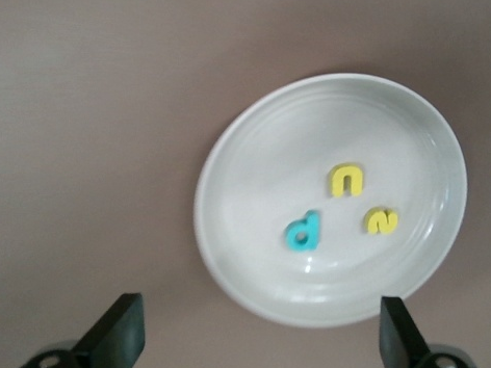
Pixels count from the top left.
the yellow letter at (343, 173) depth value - 298 mm
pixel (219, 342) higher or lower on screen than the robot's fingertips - lower
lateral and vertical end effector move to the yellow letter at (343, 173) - right by 50 mm, up by 33 mm
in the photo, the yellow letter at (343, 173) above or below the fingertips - above
